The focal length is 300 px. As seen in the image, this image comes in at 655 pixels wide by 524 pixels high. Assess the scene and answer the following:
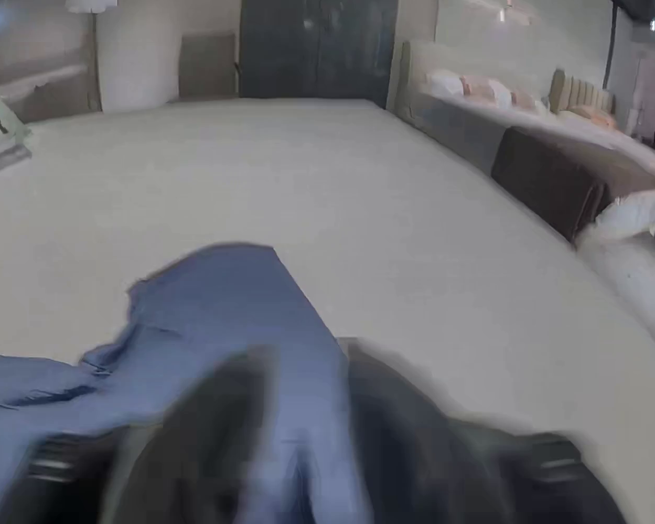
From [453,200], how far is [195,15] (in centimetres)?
262.5

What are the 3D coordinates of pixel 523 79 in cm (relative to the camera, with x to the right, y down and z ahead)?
(228.4, -194.4, 246.4)

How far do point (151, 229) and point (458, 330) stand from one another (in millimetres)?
371

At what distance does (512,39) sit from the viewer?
227.3 centimetres

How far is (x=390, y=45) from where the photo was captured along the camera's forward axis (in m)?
2.241

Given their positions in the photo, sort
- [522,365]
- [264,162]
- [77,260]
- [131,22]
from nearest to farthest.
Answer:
1. [522,365]
2. [77,260]
3. [264,162]
4. [131,22]

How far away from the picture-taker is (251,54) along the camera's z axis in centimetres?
207.8

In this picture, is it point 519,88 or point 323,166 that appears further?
point 519,88

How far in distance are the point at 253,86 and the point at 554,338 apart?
9.003 ft

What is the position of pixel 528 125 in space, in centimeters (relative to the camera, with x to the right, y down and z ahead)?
(119.3, -73.8, 135.5)

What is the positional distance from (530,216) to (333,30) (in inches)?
100.21

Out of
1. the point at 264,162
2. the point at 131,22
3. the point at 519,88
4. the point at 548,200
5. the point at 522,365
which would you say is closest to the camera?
the point at 522,365

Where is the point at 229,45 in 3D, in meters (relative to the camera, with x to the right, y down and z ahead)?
(-0.609, -1.317, 1.441)

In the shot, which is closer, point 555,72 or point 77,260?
point 77,260

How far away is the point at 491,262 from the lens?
0.352 metres

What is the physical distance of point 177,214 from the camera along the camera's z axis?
36.9 cm

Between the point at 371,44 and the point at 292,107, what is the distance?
1969 mm

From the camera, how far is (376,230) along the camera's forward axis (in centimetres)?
38.7

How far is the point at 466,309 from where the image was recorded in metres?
0.287

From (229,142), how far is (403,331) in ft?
1.829

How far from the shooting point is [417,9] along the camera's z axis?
202.7 cm

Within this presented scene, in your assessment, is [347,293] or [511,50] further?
[511,50]

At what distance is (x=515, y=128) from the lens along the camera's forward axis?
1.321 meters
